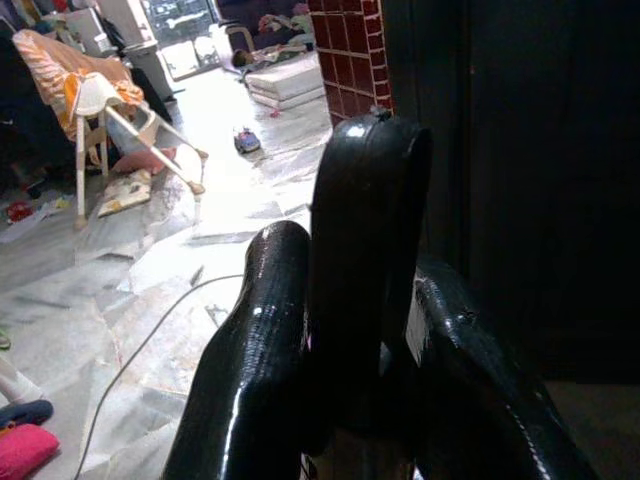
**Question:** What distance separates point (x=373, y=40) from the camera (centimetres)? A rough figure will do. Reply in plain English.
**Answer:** Maybe 49 centimetres.

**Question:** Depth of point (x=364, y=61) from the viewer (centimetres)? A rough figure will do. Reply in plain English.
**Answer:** Looks like 52 centimetres.

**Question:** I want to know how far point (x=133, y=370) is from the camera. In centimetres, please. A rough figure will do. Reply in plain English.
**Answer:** That's 117 centimetres.

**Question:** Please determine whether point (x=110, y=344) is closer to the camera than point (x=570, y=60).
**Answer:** No

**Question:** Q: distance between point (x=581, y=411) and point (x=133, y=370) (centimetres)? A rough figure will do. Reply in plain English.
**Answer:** The distance is about 113 centimetres.

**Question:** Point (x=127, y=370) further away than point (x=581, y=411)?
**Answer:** Yes

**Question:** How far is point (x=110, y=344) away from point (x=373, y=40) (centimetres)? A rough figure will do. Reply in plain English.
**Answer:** Estimated: 121 centimetres.

